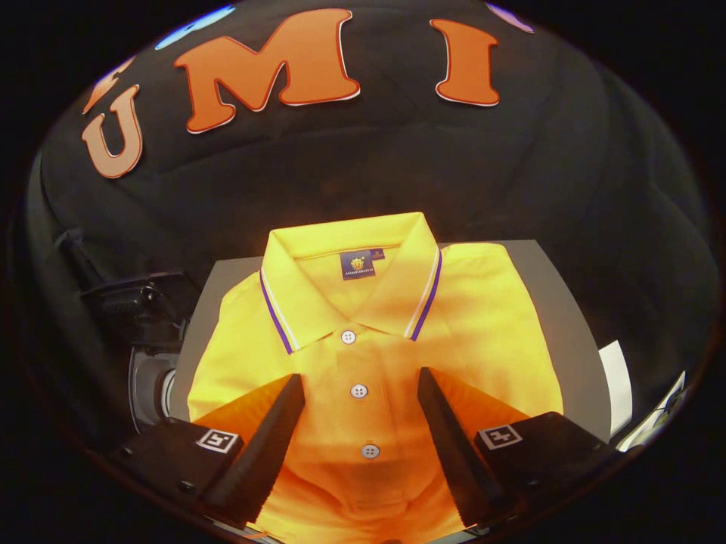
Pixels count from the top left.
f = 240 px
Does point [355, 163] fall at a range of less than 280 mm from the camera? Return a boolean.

False

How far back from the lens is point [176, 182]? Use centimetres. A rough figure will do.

47 cm

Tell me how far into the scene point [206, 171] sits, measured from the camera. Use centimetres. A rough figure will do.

47 cm

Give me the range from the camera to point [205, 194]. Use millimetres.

525 mm

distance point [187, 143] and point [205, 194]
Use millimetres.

181 mm

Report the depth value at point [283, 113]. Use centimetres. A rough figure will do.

40 cm

